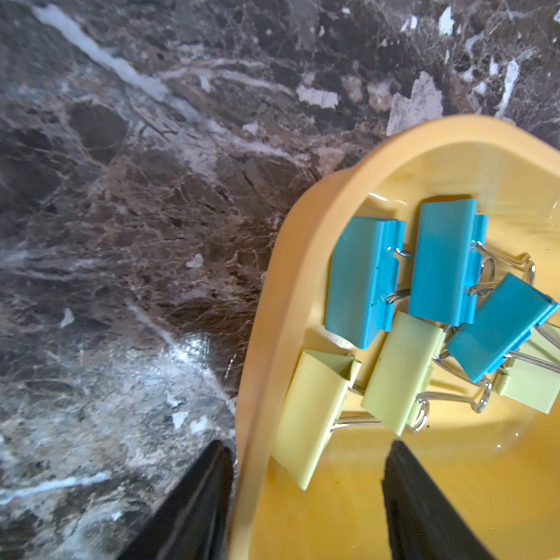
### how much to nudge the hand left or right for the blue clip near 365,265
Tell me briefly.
Should be 2cm to the right.

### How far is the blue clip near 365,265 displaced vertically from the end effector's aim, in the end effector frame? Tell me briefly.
3cm up relative to the gripper axis.

